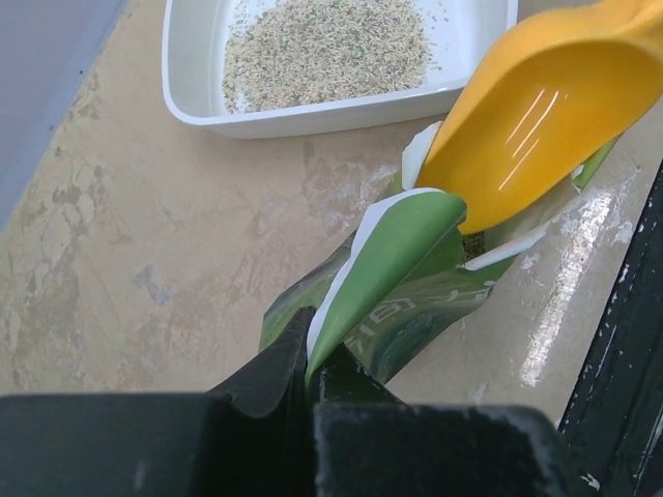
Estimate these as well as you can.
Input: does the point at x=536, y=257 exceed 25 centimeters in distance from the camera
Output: Yes.
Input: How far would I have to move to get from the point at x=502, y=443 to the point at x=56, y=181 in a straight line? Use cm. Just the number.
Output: 65.5
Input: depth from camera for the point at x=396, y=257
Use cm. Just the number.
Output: 10.3
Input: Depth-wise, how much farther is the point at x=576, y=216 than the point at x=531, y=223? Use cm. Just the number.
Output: 19.5
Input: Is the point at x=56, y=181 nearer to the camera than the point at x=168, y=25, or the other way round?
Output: point at x=168, y=25
